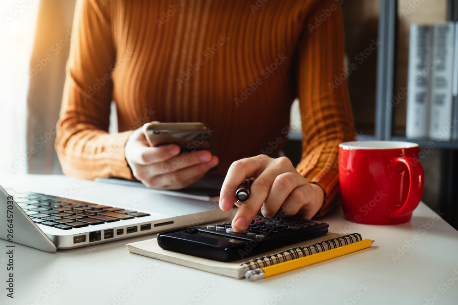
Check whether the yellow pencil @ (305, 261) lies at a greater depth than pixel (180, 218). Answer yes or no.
No

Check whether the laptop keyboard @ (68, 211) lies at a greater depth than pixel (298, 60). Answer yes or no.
No

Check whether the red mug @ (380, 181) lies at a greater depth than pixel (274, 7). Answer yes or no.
No

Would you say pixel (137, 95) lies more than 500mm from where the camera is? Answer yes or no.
Yes

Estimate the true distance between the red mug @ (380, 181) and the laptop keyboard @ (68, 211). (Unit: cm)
Roughly 38cm

